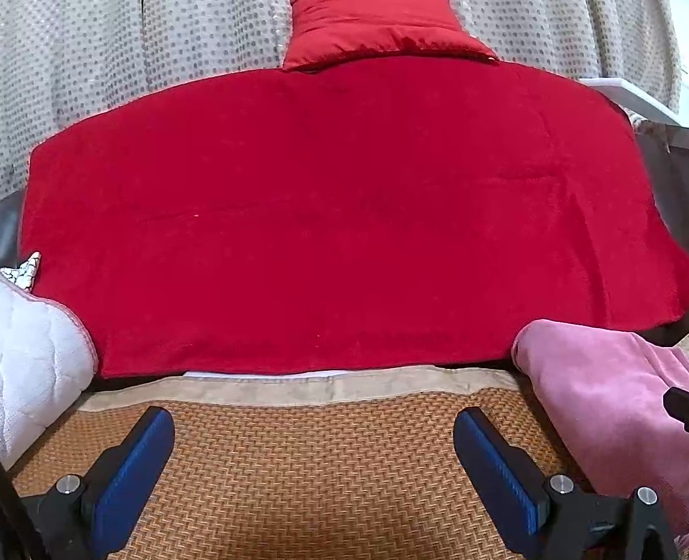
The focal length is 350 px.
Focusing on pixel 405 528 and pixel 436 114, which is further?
pixel 436 114

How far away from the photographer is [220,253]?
0.481 metres

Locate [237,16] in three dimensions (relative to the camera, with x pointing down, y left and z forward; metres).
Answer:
(-0.645, 0.233, 0.641)

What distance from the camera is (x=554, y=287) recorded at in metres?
0.437

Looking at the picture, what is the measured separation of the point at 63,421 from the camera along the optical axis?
31.7cm

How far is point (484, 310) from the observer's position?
1.453ft

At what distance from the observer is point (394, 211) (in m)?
0.495

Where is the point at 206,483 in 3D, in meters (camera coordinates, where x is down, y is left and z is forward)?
(0.178, 0.119, 0.253)

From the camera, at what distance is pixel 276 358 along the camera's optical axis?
17.28 inches

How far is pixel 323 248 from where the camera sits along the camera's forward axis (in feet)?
1.592

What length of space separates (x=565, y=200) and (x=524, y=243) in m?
0.124

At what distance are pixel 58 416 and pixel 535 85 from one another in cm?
94.9

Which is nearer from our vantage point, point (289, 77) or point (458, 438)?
point (458, 438)

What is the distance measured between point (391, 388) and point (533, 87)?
1.963 ft

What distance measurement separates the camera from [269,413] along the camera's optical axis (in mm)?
348

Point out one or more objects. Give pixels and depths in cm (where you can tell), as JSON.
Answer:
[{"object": "red cushion", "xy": [381, 28], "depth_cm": 53.0}, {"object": "large red blanket", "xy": [341, 215], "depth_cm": 49.8}, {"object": "dotted curtain", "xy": [197, 3]}, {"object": "bare mat", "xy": [312, 519], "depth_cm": 22.6}]

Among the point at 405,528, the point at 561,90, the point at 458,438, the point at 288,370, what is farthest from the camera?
the point at 561,90

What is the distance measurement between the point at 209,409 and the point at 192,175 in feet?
1.213
